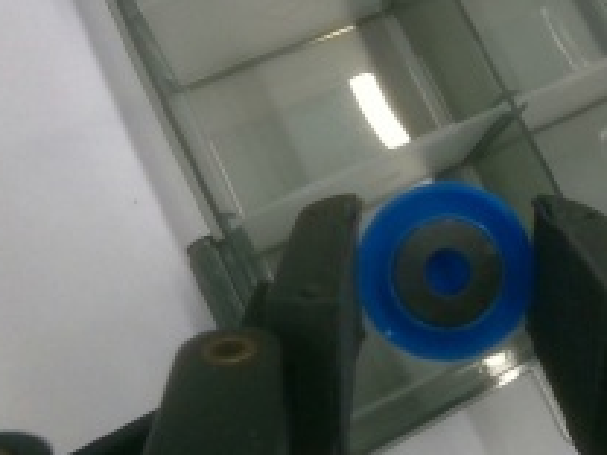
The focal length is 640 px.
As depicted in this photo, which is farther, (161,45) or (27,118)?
(27,118)

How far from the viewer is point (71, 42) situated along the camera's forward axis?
17.3 centimetres

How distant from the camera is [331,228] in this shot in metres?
0.09

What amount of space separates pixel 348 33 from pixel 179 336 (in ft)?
0.30

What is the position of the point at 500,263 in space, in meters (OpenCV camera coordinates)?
(0.027, 0.005, 0.084)

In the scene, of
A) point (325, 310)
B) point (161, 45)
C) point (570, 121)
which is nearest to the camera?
point (325, 310)

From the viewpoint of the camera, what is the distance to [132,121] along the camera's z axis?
6.66 inches

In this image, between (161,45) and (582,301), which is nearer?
(582,301)

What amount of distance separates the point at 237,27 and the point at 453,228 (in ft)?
0.29

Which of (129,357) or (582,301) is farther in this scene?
(129,357)

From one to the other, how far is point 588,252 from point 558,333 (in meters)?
0.01

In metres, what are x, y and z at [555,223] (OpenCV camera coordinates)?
(0.033, -0.001, 0.080)

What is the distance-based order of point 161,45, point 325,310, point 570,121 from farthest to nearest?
point 570,121, point 161,45, point 325,310

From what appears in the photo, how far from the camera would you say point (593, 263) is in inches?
2.75

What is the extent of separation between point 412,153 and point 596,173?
0.07 meters

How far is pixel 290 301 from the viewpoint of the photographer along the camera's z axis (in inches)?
2.71

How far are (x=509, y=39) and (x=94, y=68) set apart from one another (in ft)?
0.37

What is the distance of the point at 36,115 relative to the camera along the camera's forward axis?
0.556 ft

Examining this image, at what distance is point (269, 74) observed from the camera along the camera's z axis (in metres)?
0.17

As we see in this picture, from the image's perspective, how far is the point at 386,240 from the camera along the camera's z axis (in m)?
0.09

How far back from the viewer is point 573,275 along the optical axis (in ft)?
0.24

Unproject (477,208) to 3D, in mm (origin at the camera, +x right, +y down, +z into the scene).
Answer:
(24, -3, 85)

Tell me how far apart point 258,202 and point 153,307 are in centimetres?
3.6
